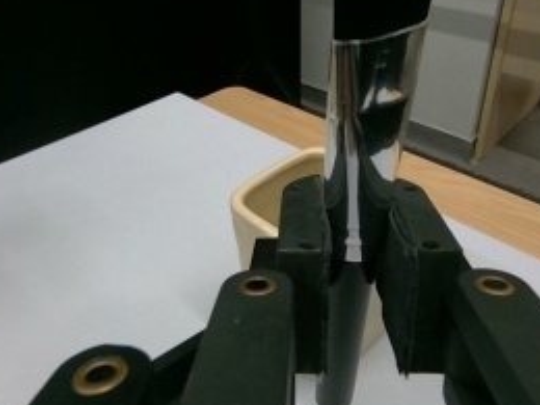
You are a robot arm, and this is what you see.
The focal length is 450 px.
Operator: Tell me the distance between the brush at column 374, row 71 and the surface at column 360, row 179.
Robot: 17 mm
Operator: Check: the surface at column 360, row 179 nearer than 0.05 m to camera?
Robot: no
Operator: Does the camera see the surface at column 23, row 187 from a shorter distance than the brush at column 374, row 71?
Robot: no
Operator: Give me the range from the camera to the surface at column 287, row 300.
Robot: 59 mm
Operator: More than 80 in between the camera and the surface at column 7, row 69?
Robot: no
